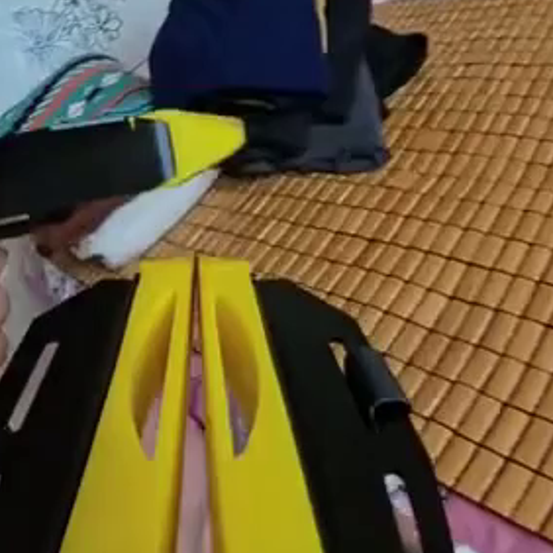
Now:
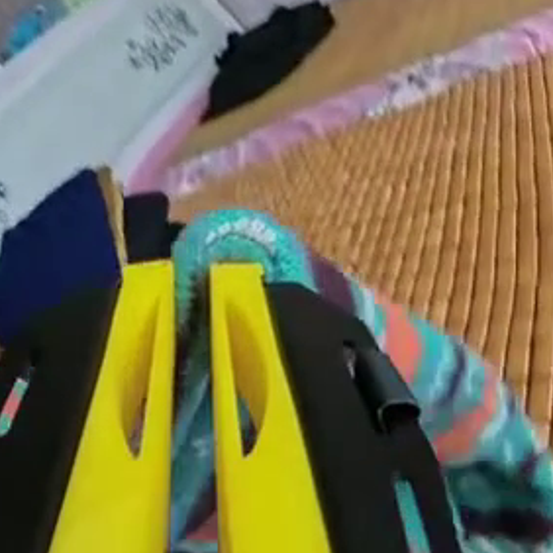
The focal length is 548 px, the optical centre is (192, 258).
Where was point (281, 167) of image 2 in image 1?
[500, 3]
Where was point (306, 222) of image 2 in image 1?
[540, 68]
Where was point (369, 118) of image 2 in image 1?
out of view
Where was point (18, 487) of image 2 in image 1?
on the gripper
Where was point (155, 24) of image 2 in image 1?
out of view
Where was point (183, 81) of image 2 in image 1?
out of view
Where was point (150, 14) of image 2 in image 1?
out of view
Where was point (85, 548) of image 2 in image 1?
moved
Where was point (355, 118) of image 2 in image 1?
out of view
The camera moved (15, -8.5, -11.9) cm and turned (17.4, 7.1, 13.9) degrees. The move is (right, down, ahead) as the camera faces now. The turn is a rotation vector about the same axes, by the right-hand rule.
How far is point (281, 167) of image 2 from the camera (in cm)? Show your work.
In image 1: (500, 3)
Lens distortion: too large to triangulate
Estimated depth: about 106.2 cm
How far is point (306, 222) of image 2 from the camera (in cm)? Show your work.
In image 1: (540, 68)
Lens distortion: too large to triangulate
Estimated depth: about 83.9 cm
